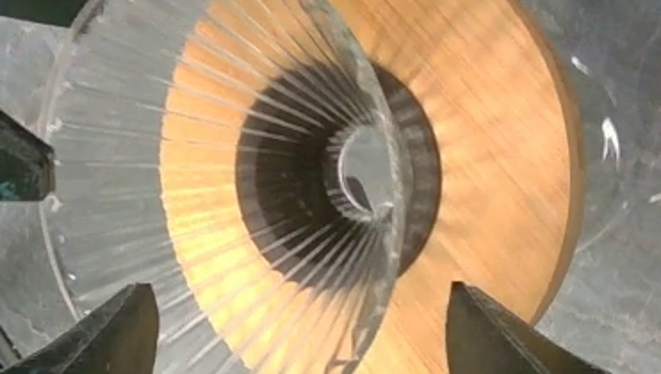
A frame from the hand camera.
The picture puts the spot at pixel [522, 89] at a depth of 16.4 centimeters.
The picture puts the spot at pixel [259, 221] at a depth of 20.6 centimeters.
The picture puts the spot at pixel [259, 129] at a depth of 20.0 centimeters.
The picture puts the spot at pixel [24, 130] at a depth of 14.5 centimeters.
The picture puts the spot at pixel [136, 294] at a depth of 13.7 centimeters.
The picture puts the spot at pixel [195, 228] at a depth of 20.8 centimeters.
